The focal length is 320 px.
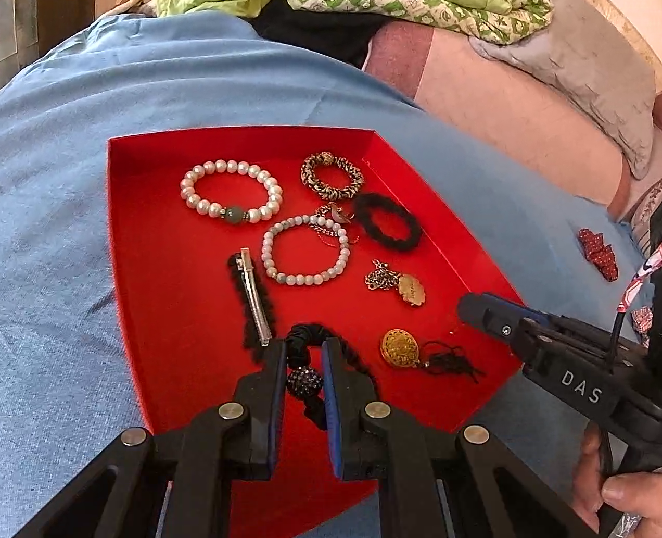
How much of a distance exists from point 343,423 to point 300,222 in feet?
0.52

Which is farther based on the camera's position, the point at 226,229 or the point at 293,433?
the point at 226,229

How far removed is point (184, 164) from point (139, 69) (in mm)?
210

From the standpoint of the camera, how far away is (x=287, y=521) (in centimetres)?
9.8

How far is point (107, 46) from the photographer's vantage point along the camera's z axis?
324mm

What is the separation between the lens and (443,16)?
0.44 metres

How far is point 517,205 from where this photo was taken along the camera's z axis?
39.2 centimetres

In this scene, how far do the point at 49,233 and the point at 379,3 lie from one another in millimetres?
611

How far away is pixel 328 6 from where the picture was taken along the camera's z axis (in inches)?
17.68

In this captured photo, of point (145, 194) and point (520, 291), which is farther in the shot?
point (520, 291)

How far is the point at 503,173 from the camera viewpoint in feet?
1.48

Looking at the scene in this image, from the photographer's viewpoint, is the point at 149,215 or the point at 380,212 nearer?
the point at 149,215

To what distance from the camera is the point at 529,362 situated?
0.12 m

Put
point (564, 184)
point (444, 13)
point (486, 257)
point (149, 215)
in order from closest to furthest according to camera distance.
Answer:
1. point (149, 215)
2. point (486, 257)
3. point (444, 13)
4. point (564, 184)

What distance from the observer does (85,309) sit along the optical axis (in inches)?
5.11

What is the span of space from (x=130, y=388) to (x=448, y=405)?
0.17 m

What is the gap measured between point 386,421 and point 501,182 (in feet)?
1.50

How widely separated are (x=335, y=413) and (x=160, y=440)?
4.8 cm

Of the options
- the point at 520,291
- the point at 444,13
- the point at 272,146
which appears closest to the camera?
the point at 272,146

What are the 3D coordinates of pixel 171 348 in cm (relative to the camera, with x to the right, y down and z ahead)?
(-7.6, 3.9, 13.6)

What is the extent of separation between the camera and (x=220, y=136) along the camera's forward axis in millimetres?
212

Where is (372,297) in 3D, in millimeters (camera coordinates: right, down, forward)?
(26, 18, 200)

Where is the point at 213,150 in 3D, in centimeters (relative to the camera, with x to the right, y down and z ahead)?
(-8.7, -8.9, 21.7)
